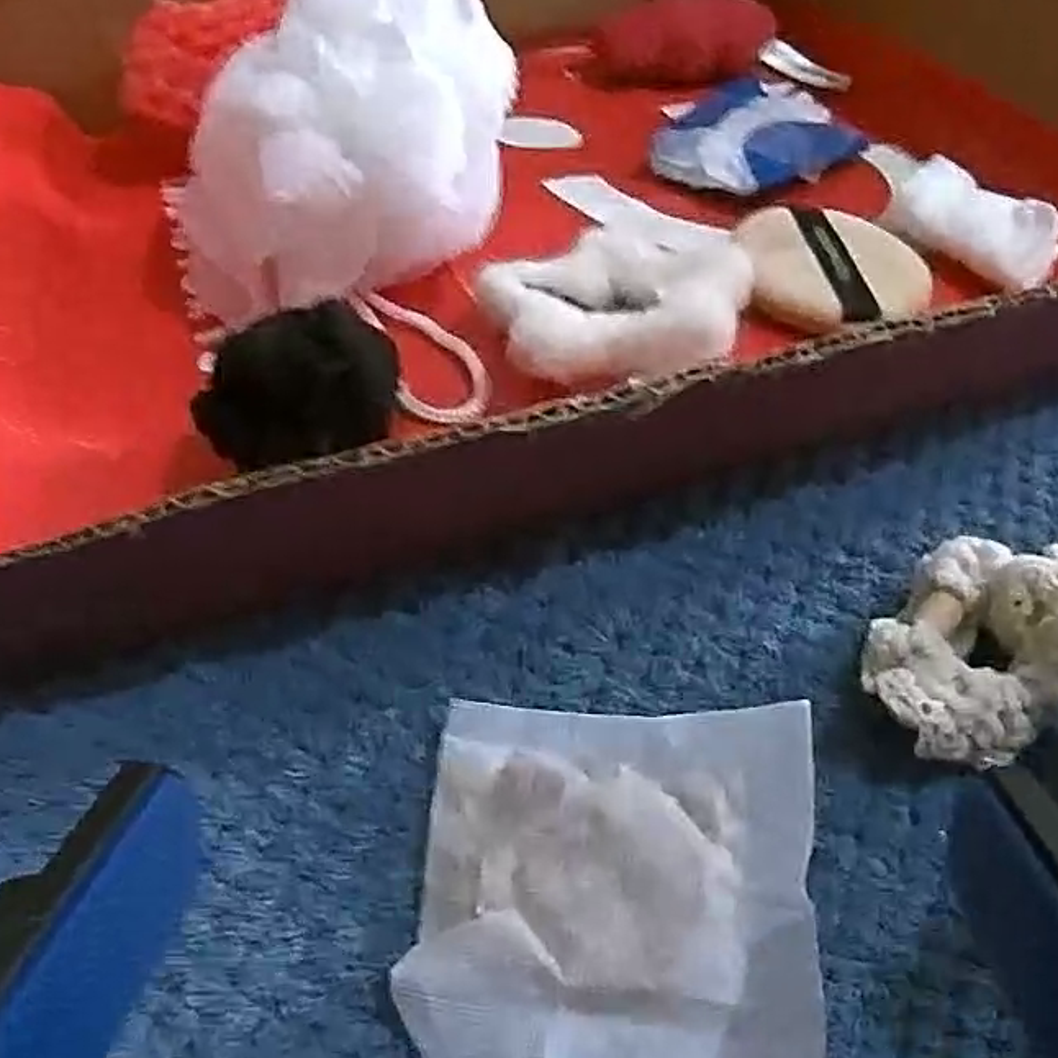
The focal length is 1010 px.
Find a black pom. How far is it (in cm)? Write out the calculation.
Position in the image: (293, 388)
Endpoints: (193, 417), (400, 357)
Size in pixels = √((400 − 193)² + (417 − 357)²) = 216 px
True size ≈ 4.1 cm
Depth = focal length × true size ÷ size in pixels = 1010 × 4.1 ÷ 216 = 19.2 cm
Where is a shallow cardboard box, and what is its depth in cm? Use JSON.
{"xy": [498, 503], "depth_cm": 16.6}
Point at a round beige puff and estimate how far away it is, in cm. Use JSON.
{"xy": [834, 266], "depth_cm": 24.0}
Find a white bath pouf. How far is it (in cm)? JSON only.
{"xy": [351, 126], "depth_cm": 20.7}
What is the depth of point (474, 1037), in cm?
11.6
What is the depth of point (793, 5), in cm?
39.4
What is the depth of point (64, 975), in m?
0.075
